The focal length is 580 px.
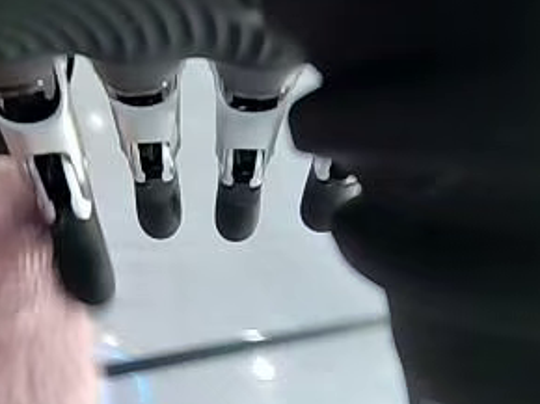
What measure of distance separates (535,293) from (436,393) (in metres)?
0.020

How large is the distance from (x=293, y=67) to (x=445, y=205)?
1.95 inches

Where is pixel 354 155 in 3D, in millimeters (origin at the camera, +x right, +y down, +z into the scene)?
(10, -5, 73)

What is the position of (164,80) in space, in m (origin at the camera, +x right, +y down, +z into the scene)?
(-0.022, -0.024, 0.126)

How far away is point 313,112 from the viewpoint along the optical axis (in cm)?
7.4

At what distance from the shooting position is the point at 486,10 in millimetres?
56

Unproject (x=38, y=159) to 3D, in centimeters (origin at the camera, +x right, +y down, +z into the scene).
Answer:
(-5.5, -1.0, 13.8)

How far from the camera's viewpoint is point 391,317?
7.9 cm

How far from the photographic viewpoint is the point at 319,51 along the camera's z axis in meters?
0.071

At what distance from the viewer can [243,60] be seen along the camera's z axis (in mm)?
96

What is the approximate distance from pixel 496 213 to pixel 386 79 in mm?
18

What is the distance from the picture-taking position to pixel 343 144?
0.240 ft

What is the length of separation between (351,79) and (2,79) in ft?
0.223

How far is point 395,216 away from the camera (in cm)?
7.1

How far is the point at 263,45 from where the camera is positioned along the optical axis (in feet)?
0.300

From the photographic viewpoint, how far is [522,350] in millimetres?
64

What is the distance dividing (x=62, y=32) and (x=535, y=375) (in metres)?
0.079

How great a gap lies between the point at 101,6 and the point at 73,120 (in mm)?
58
